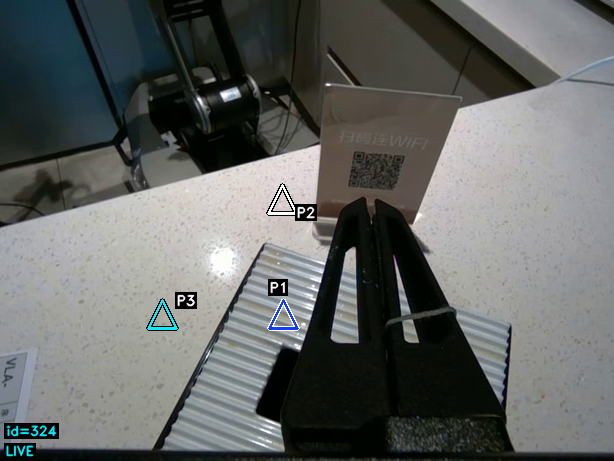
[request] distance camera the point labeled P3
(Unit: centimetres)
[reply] around 36.1 cm
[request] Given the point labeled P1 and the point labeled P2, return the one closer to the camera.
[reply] the point labeled P1
